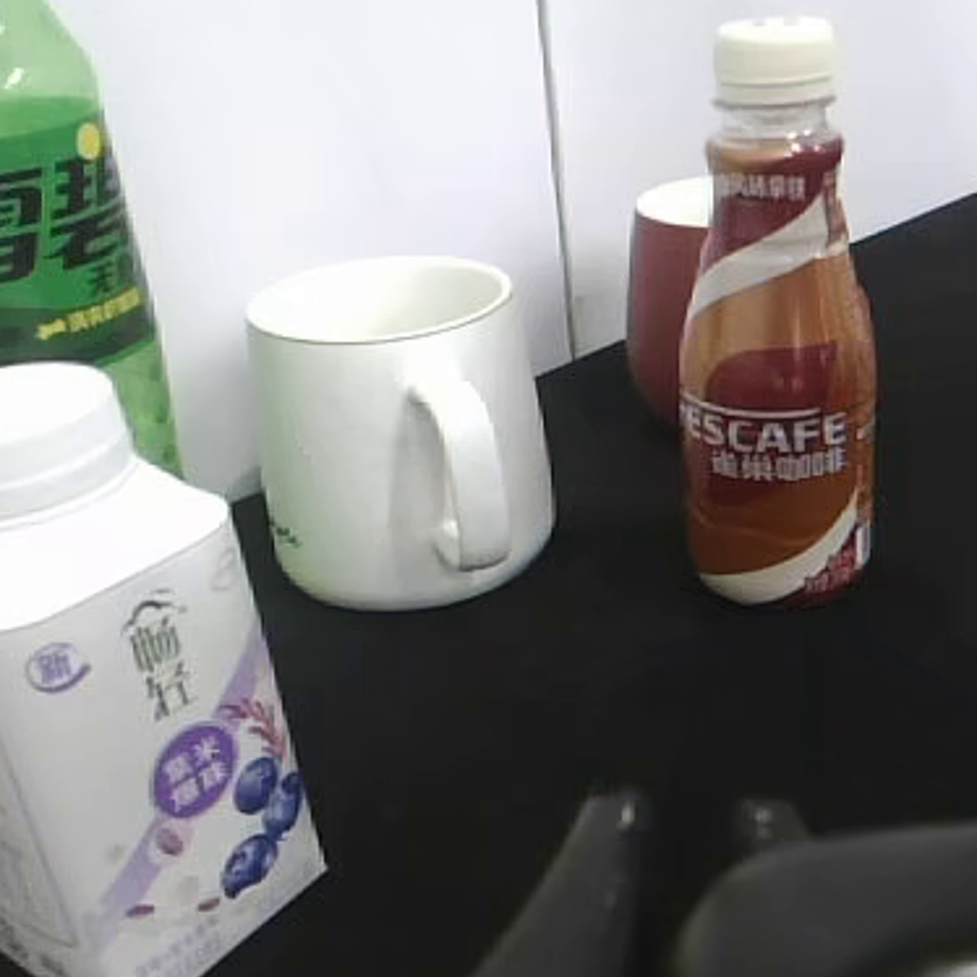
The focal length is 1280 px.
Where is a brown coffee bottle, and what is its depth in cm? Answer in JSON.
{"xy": [779, 353], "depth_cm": 35.0}
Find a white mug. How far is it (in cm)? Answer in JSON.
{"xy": [385, 421], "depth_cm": 37.0}
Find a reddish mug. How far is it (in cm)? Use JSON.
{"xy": [664, 275], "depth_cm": 48.3}
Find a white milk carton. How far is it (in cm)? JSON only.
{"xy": [71, 685], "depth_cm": 22.5}
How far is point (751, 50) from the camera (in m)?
0.325
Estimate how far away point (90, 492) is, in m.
0.232
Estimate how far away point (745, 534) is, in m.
0.372
